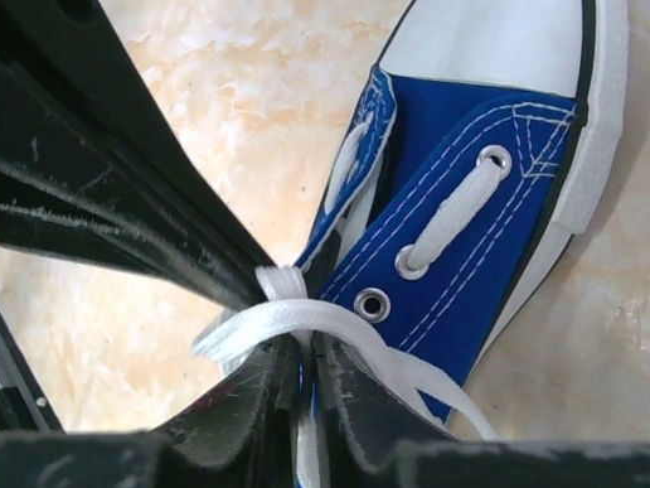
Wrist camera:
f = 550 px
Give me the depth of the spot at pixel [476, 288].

149mm.

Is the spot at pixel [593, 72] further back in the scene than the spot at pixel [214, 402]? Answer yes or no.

Yes.

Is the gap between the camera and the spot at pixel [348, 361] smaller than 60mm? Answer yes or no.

No.

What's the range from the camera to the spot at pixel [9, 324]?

439mm.

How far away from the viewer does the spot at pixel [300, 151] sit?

254mm.

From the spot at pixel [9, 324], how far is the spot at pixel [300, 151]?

327mm.

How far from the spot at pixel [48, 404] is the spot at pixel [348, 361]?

367mm.

